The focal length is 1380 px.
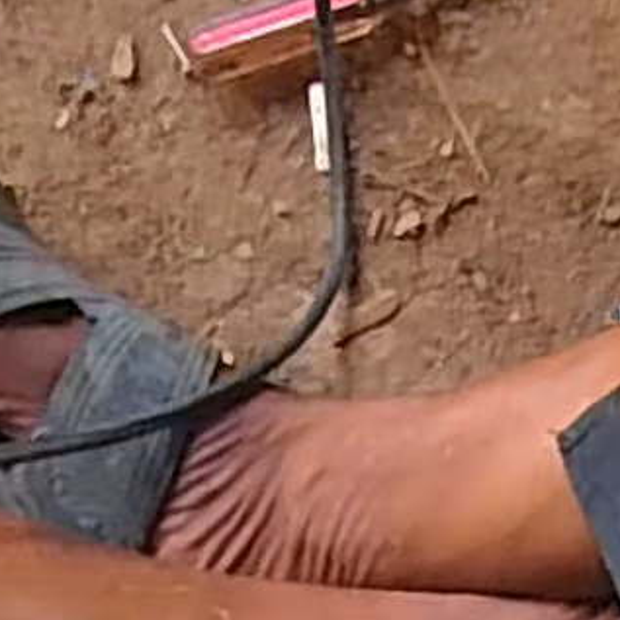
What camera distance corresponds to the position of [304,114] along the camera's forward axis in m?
0.49

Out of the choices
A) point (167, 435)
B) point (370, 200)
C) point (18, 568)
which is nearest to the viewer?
point (18, 568)

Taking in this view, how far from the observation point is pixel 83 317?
41.7 centimetres

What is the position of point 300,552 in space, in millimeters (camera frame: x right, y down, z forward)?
(-3, 73, 412)

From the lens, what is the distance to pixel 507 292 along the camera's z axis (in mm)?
474

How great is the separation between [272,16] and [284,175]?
5.4 centimetres

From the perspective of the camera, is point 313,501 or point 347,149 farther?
point 347,149

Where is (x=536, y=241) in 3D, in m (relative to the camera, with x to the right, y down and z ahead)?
(0.078, -0.023, 0.474)

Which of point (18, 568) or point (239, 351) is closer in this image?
point (18, 568)

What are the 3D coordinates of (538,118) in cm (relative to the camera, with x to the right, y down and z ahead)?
(7.9, -6.6, 47.9)

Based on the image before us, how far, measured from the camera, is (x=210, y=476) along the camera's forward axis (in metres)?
0.41

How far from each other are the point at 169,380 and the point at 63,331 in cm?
3.4

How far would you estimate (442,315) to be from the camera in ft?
1.56

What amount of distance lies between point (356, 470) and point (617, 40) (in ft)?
0.60

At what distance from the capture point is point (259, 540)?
0.41 meters

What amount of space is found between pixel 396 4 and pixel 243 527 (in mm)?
185

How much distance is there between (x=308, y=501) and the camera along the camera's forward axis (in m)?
0.41

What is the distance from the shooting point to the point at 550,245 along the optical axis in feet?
1.56

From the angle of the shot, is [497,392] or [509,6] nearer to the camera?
[497,392]

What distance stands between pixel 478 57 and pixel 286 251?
0.09 m

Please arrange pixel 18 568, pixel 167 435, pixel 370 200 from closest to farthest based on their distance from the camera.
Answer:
pixel 18 568
pixel 167 435
pixel 370 200

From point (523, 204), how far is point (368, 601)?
0.507 feet

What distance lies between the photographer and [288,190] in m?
0.49
